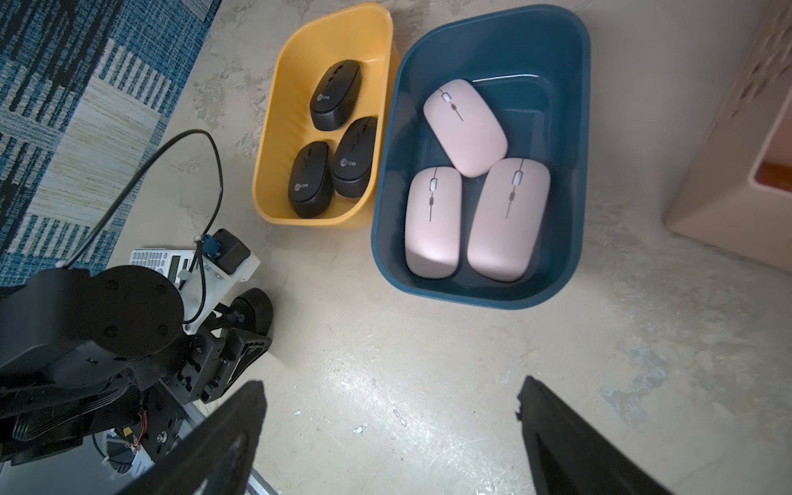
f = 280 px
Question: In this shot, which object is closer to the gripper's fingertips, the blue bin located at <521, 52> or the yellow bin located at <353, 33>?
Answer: the blue bin

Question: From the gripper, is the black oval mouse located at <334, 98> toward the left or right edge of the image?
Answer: left

